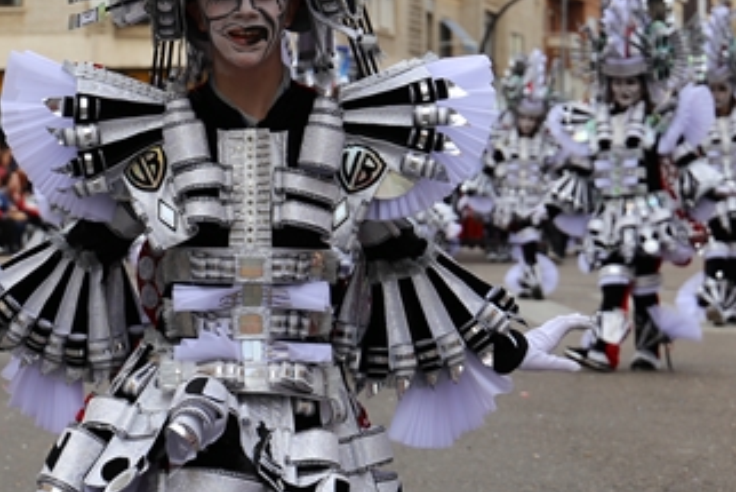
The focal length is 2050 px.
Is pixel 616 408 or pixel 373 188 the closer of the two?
pixel 373 188

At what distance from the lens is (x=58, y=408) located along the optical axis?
17.0ft

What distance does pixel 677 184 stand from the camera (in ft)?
44.8

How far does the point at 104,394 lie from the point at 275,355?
462 mm

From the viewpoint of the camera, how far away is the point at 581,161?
1399 cm

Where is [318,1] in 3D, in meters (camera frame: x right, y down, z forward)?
(-0.12, -0.59, 4.95)

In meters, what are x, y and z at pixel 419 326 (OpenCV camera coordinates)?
(0.13, 0.20, 5.12)

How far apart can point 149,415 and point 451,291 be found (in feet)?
2.92

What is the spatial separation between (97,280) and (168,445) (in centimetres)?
71

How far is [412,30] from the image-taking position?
53.5 meters

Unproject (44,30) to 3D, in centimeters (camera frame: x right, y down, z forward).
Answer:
(-713, -474, 4472)

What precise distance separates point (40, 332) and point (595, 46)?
30.0 ft

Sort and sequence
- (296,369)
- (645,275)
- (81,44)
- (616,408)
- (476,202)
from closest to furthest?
1. (296,369)
2. (616,408)
3. (645,275)
4. (476,202)
5. (81,44)

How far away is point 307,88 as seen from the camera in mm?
5090

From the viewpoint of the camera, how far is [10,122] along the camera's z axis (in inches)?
200

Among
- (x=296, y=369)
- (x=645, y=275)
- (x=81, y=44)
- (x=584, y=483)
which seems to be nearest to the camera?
(x=296, y=369)

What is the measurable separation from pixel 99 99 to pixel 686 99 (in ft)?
29.1

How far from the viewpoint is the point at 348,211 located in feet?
16.3

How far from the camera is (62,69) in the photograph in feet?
16.5

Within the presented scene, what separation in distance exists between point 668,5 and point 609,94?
708 millimetres

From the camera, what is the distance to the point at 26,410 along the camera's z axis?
5.28 metres

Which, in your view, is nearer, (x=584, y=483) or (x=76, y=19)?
(x=76, y=19)

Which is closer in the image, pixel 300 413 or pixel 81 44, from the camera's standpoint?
pixel 300 413
